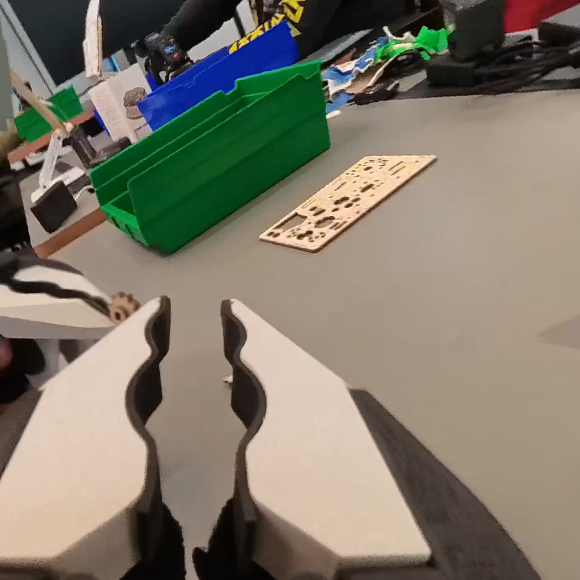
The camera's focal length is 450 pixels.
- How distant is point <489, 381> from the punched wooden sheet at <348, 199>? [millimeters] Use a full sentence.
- The actual distance between the punched wooden sheet at <348, 199> and point <489, 381> is close to 274 mm.
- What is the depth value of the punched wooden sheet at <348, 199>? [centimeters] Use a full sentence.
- The camera is separated from the punched wooden sheet at <348, 199> by 48.6 cm.
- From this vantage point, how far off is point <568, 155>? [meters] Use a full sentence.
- From where the picture was taken, point <568, 155> is about 0.416 m away.
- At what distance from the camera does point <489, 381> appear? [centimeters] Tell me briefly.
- Point <489, 381> lies at roughly 25.3 cm from the camera.
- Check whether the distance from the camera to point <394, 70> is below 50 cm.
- no
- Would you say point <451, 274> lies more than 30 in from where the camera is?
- no
